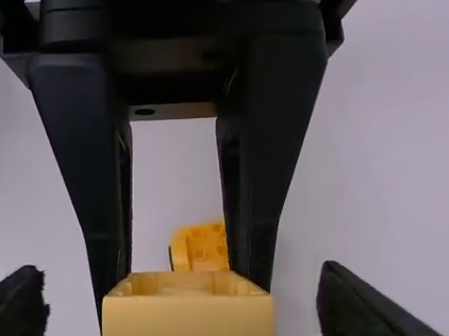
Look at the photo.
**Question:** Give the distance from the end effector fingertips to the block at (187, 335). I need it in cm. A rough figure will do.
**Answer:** 2cm.

